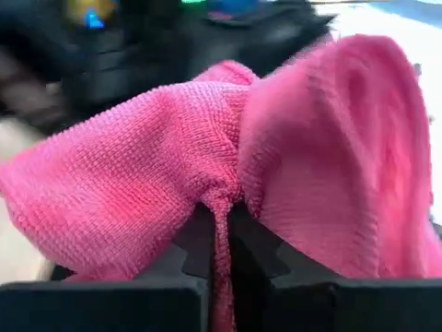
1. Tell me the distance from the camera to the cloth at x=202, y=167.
9.6 cm
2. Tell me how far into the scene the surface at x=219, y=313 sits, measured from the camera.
8.0 cm
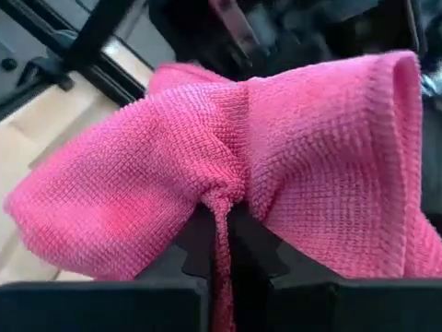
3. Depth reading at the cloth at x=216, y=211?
9.2 cm
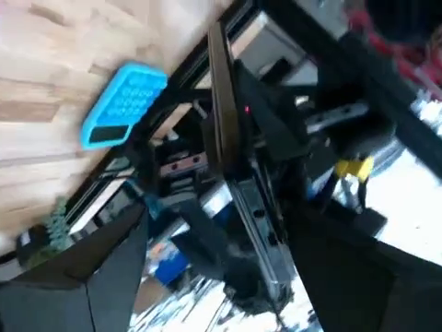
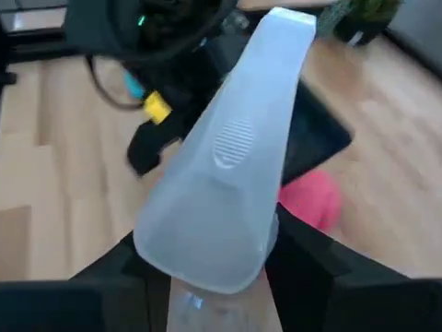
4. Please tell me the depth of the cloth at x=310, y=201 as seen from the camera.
34.9 cm
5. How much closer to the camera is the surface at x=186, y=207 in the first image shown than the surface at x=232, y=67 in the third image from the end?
6.1 cm
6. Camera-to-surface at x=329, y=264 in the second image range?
9.1 cm
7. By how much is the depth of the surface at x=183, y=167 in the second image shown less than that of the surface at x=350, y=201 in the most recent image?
29.4 cm
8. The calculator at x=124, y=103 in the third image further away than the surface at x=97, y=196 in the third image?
no
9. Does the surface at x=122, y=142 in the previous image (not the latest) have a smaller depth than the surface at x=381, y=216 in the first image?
no
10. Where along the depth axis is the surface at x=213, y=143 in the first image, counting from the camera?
9.8 cm
